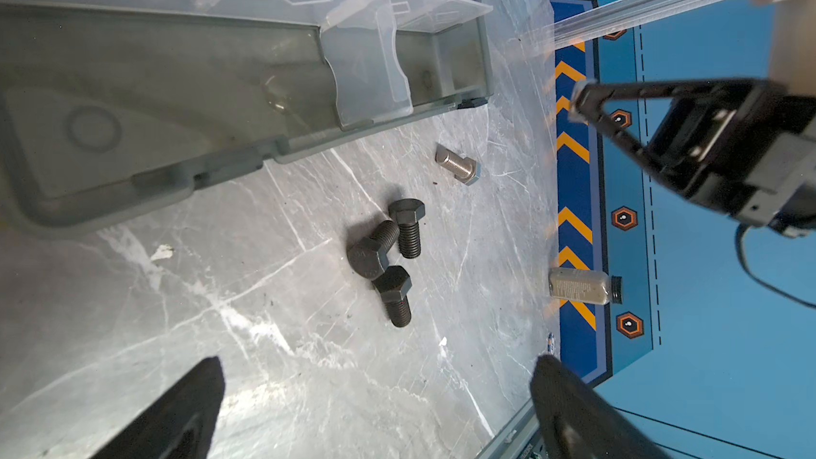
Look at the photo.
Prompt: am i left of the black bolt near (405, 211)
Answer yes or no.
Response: yes

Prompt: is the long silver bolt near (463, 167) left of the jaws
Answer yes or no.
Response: no

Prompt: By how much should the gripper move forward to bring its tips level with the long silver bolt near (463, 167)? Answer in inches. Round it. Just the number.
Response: 9

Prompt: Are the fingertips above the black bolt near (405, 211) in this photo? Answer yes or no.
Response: no

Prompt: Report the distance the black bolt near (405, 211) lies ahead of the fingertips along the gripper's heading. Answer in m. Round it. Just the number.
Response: 0.14

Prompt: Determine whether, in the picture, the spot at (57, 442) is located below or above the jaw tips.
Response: below

